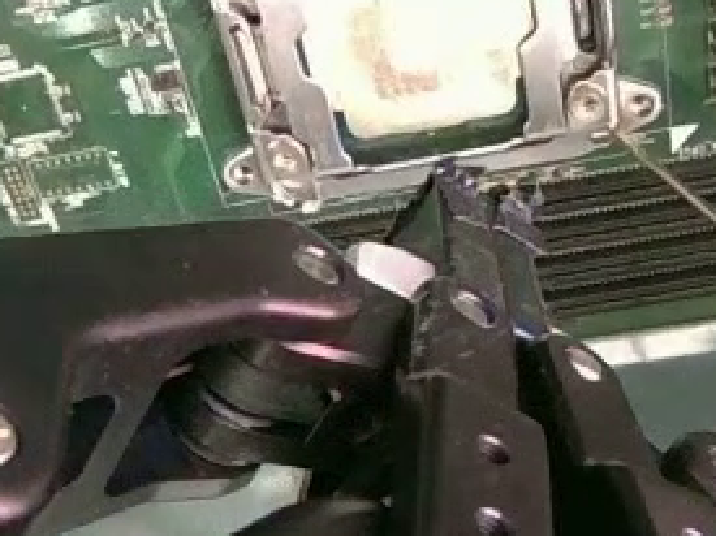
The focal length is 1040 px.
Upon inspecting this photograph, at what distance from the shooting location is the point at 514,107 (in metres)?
0.23

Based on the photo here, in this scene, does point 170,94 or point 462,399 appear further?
point 170,94

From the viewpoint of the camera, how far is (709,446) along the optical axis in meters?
0.12

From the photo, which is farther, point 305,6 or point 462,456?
point 305,6

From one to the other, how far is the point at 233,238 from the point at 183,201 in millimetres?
148

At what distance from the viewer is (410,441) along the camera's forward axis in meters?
0.09

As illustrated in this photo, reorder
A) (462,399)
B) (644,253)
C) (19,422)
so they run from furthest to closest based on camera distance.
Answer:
(644,253)
(462,399)
(19,422)

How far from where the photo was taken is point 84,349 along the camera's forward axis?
0.276 feet

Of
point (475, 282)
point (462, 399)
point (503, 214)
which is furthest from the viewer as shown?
point (503, 214)

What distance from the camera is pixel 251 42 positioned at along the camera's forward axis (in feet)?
0.74

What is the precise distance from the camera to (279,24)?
221mm

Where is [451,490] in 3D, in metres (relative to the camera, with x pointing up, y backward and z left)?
(-0.018, -0.083, -0.008)

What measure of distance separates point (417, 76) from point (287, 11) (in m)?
0.03

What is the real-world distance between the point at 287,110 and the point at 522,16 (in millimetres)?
55

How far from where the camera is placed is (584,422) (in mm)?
110

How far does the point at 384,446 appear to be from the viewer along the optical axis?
99mm

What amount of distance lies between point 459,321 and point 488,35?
11.7 cm

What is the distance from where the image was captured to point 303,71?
22.6 cm

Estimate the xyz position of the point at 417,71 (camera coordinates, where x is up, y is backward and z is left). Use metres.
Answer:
(0.042, -0.224, -0.013)

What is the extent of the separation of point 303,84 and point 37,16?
2.38 inches

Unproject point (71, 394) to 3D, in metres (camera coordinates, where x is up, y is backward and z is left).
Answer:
(-0.010, -0.080, 0.022)

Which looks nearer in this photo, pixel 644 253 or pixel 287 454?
pixel 287 454

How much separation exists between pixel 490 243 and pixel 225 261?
51 millimetres
